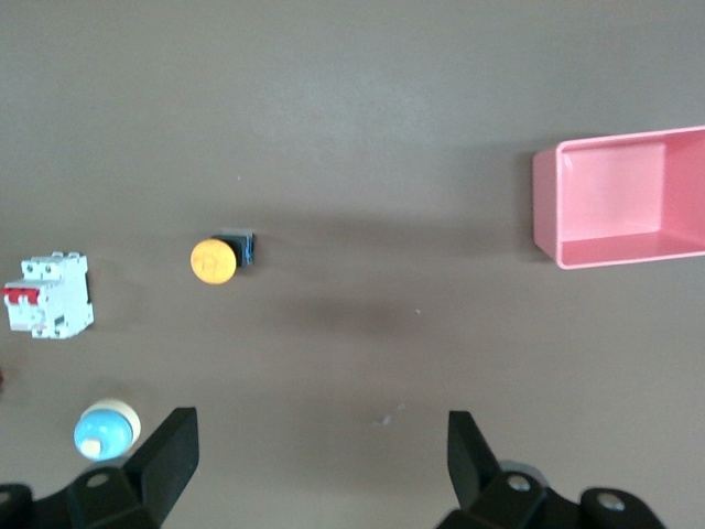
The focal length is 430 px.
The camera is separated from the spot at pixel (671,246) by 39.4cm.
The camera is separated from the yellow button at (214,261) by 36.5cm.
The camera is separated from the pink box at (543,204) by 40.1cm.
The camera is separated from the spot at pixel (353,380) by 47.3cm.
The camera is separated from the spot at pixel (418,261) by 44.3cm.
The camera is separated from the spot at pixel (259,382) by 47.5cm.
